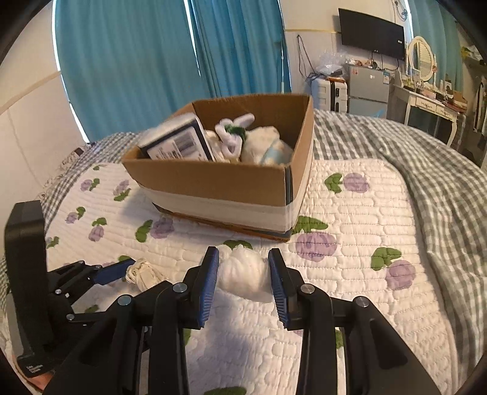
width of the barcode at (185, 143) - 0.9 inches.
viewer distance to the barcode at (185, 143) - 8.5 inches.
